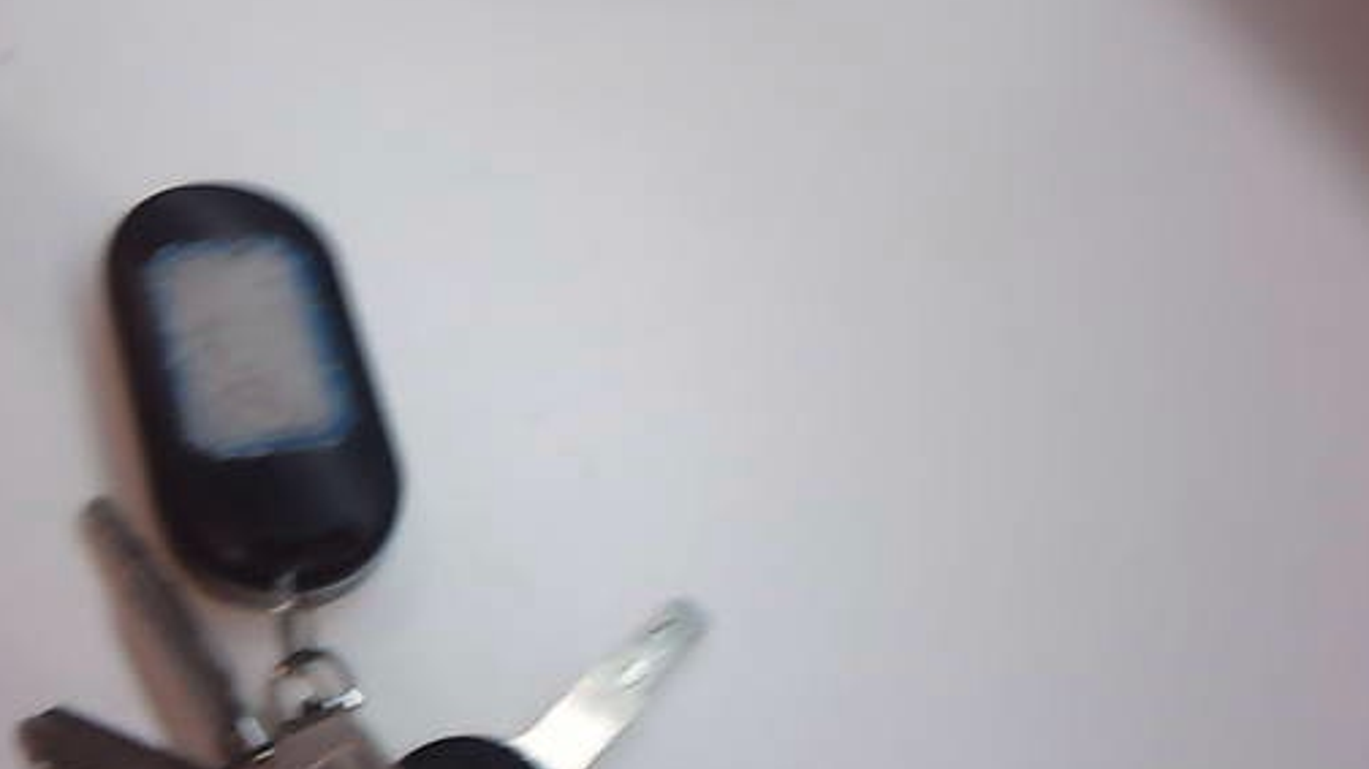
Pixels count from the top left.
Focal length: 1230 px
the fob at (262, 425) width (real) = 3.4 centimetres.
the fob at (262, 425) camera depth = 17.7 centimetres.
